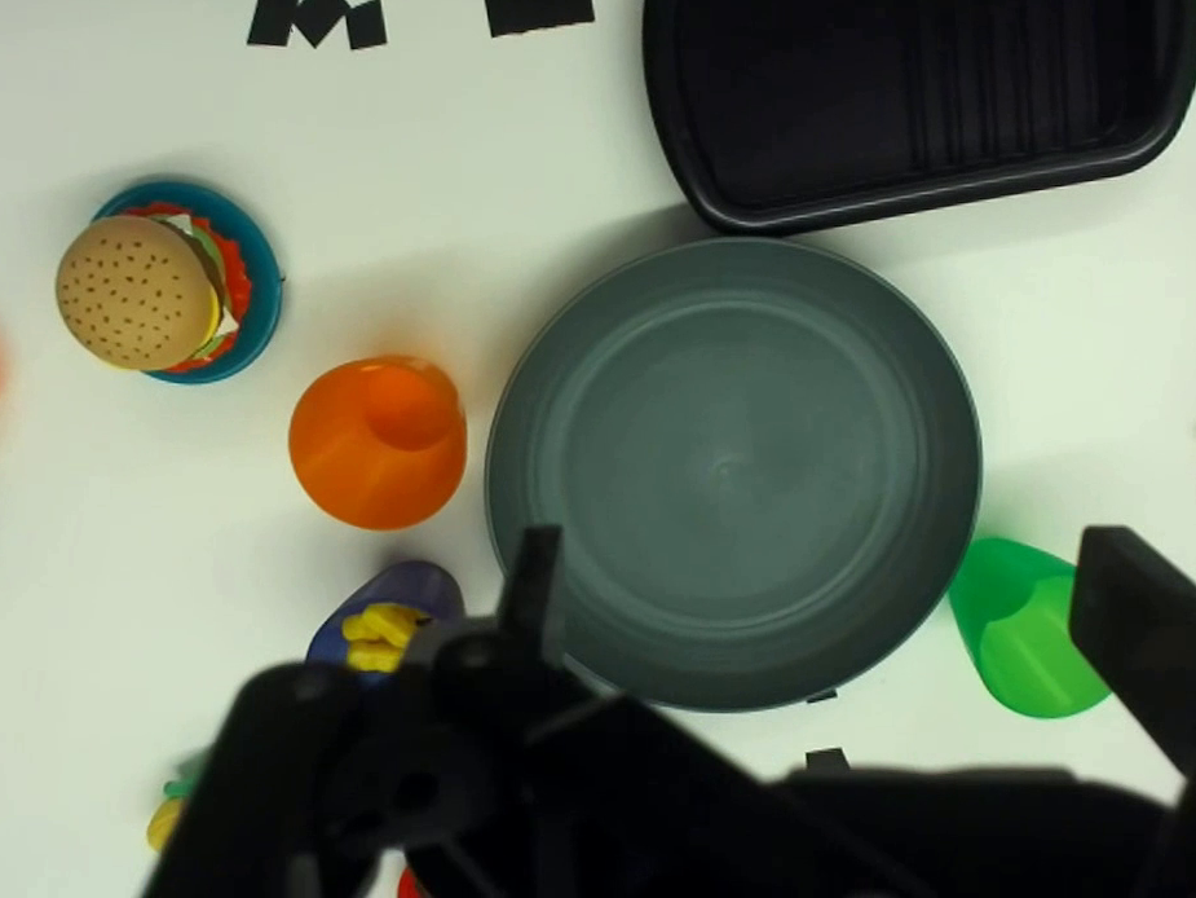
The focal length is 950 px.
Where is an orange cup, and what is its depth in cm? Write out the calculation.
Pixel: (376, 430)
Edges: (290, 443), (466, 443)
Size in pixels = 466 - 290 = 176 px
Physical size ~ 8.4 cm
Distance = focal length * physical size / size in pixels = 950 * 8.4 / 176 = 45.3 cm
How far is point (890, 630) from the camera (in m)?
0.505
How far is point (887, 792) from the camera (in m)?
0.094
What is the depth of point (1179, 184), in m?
0.470
